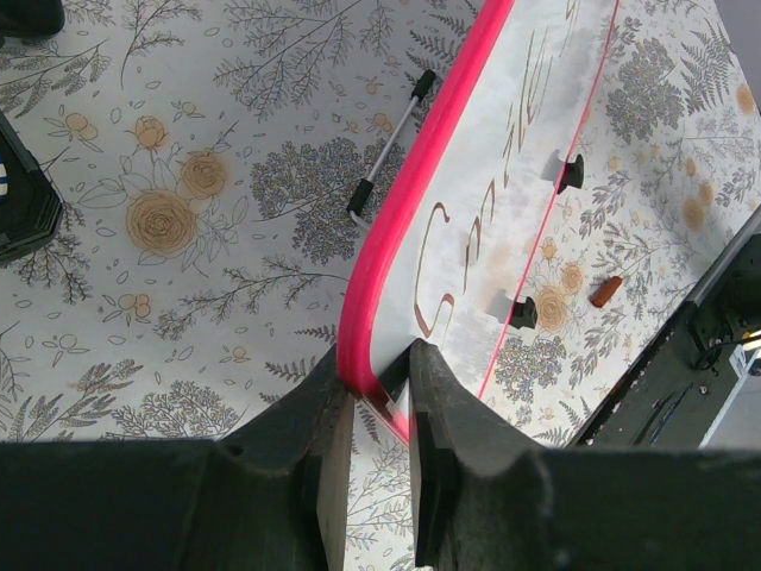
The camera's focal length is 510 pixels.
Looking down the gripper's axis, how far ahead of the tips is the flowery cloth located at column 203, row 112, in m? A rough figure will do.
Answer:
Still 0.22m.
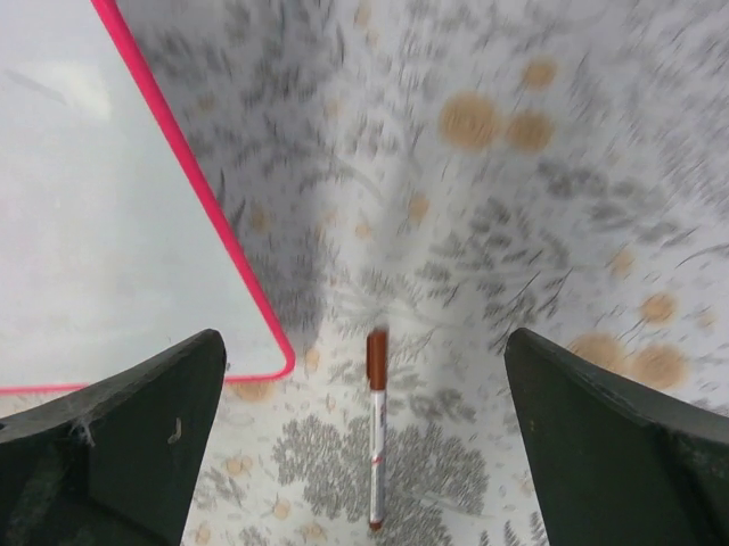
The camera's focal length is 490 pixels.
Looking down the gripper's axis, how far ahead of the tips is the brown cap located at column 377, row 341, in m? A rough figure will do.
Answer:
Still 0.11m.
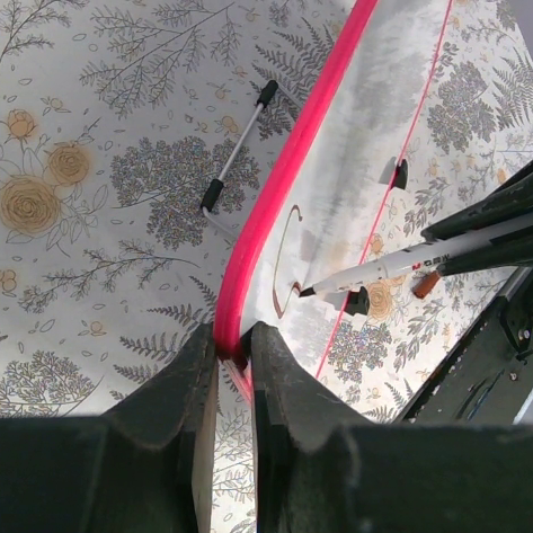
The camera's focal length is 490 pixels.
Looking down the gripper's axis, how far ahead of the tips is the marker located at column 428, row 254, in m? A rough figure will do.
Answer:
Still 0.05m.
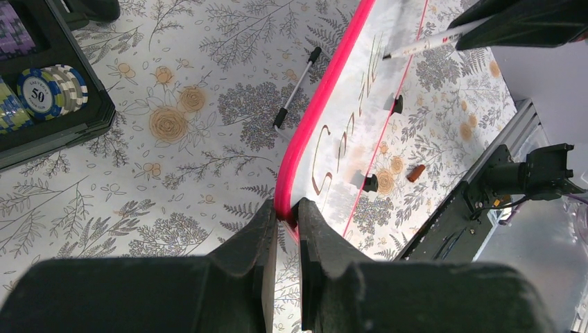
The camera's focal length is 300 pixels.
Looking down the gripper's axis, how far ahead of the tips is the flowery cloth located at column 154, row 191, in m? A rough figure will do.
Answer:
Still 0.10m.
